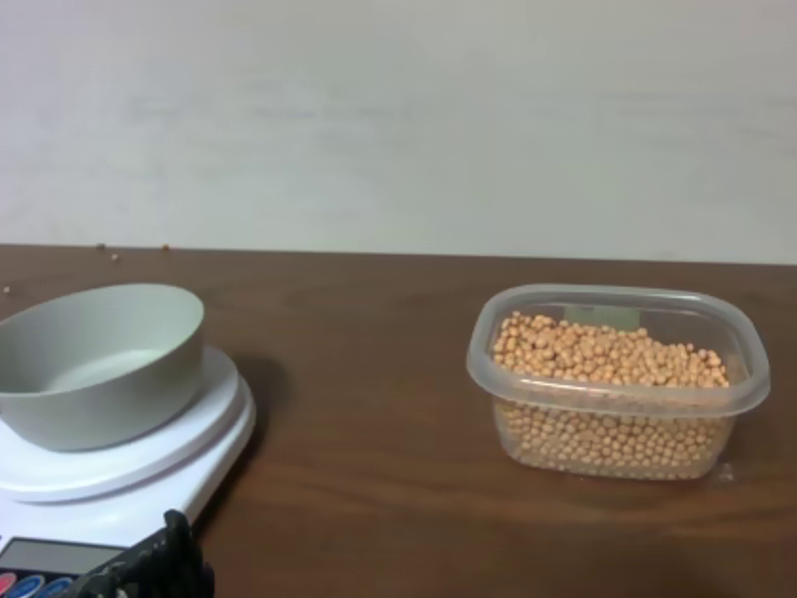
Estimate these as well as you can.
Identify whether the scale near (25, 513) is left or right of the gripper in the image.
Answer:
left
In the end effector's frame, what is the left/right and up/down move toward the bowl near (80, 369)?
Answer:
256 millimetres left, then 104 millimetres down
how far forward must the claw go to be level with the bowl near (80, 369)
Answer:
approximately 264 millimetres
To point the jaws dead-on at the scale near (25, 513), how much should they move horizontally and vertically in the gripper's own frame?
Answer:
233 millimetres left, then 135 millimetres down
